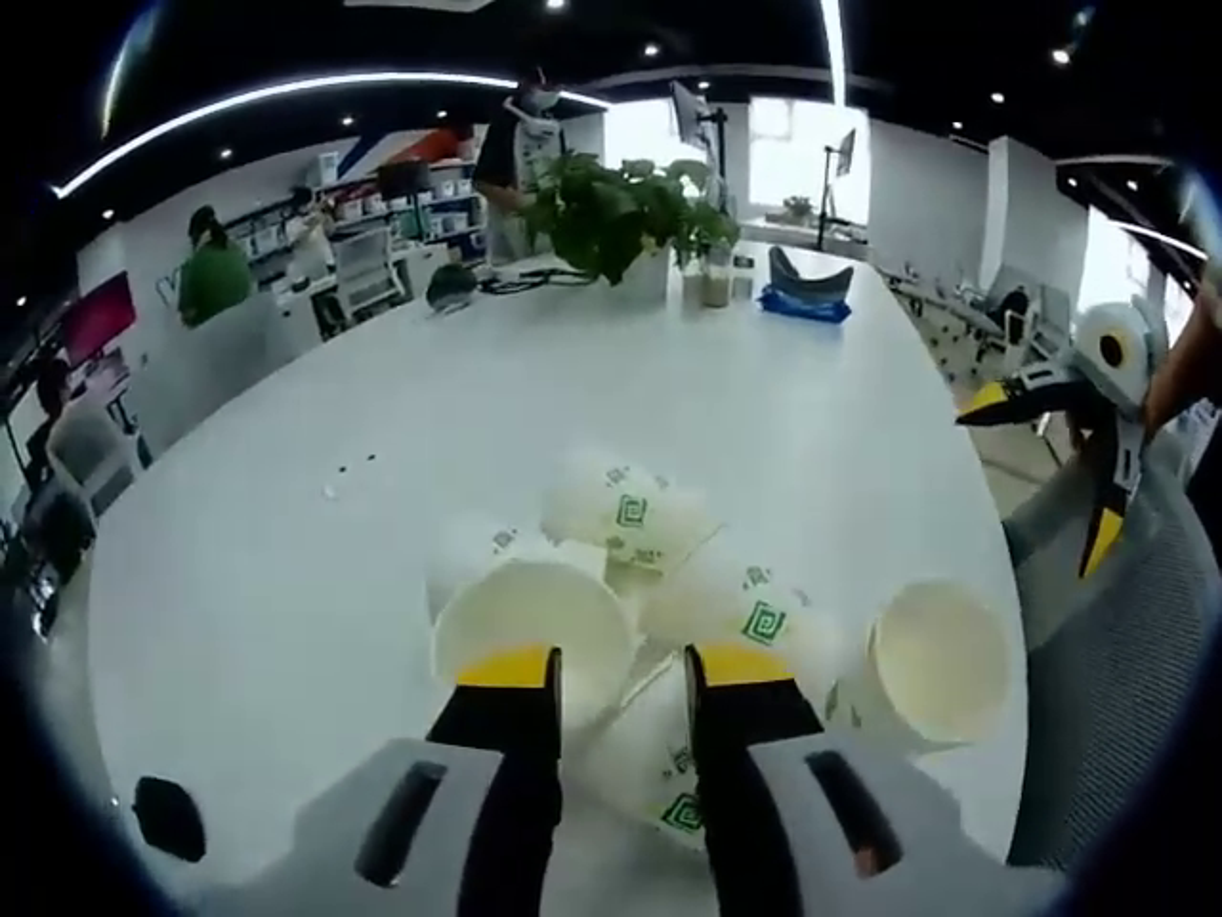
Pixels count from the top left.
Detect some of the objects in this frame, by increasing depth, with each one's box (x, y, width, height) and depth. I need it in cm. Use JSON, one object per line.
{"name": "white paper cup", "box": [565, 655, 140, 195], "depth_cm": 10.9}
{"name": "white paper cup", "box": [433, 548, 205, 186], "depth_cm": 12.4}
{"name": "white paper cup", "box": [640, 529, 208, 182], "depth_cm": 16.6}
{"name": "white paper cup", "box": [426, 514, 179, 109], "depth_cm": 18.4}
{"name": "white paper cup", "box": [542, 449, 178, 124], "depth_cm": 21.8}
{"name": "green potted plant", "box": [523, 153, 214, 134], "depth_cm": 58.5}
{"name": "blue plastic packet", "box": [758, 285, 94, 40], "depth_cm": 68.3}
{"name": "black cable", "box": [479, 267, 119, 29], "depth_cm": 92.8}
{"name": "computer monitor", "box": [376, 160, 56, 41], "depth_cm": 269.3}
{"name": "green potted plant", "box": [783, 195, 30, 30], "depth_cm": 322.5}

